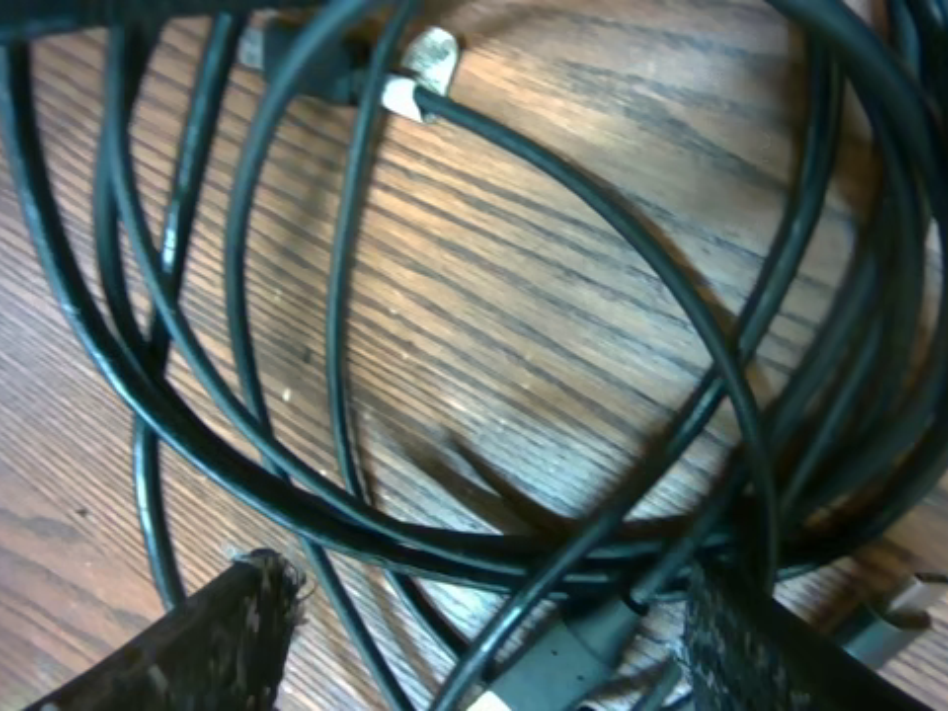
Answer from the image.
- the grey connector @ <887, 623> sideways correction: 2.2 in to the right
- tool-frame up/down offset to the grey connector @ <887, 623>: 0.1 in down
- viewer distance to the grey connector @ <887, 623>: 3.6 in
